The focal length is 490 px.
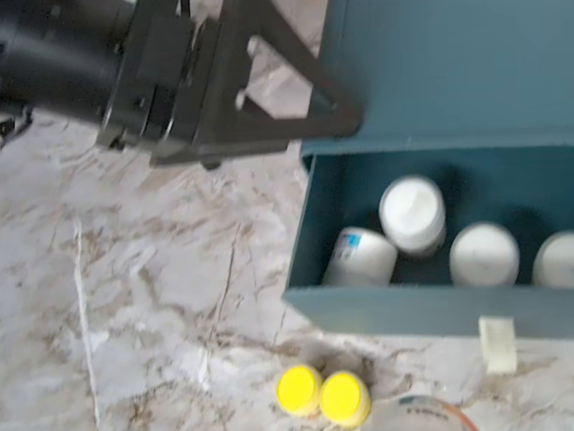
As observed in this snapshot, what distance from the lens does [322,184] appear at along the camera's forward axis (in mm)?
260

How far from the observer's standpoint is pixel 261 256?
488mm

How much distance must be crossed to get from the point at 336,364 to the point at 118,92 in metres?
0.29

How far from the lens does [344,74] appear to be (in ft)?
0.83

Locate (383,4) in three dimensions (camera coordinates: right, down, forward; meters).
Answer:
(0.055, -0.111, 0.267)

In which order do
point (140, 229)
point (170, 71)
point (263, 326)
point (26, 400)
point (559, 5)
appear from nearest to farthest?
point (170, 71)
point (559, 5)
point (263, 326)
point (26, 400)
point (140, 229)

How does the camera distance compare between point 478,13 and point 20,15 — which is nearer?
point 20,15

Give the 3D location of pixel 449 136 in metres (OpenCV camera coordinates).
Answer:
(0.076, -0.035, 0.217)

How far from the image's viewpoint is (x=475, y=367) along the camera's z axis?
1.231 ft

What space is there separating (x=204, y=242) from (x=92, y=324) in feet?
0.38

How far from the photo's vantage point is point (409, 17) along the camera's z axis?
0.26 metres

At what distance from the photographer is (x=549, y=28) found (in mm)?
224

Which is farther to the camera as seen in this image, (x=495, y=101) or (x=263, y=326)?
(x=263, y=326)

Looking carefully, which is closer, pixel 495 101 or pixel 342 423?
pixel 495 101

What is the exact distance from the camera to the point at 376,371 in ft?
1.32

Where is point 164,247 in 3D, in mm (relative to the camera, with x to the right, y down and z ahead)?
(-110, 27, 529)

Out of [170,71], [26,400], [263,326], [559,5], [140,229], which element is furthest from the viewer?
[140,229]

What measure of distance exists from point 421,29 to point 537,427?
28.3cm

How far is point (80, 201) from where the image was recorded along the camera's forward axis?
0.59m

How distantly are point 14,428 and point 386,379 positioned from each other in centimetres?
31.8

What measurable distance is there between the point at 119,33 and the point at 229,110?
5.2 centimetres

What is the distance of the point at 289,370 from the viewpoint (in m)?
0.40

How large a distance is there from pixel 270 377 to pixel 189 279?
12.5 centimetres
